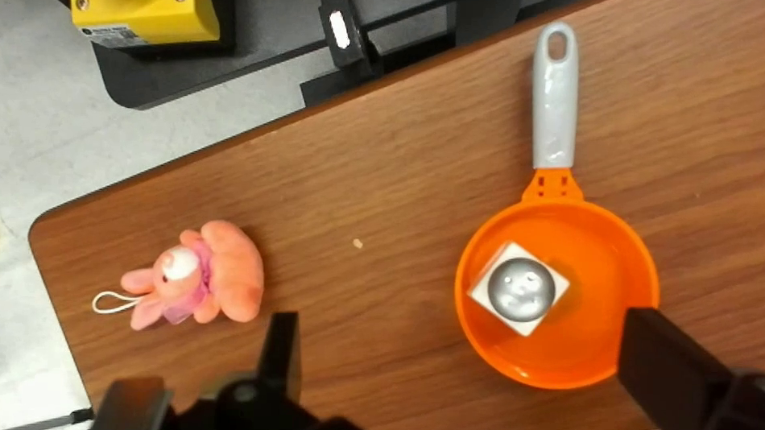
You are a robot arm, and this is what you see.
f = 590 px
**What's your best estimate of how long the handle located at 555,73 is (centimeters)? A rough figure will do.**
6 cm.

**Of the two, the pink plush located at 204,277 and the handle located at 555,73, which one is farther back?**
The pink plush.

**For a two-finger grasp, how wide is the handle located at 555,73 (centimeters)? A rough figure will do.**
2 cm.

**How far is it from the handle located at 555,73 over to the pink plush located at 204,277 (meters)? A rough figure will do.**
0.20 m.

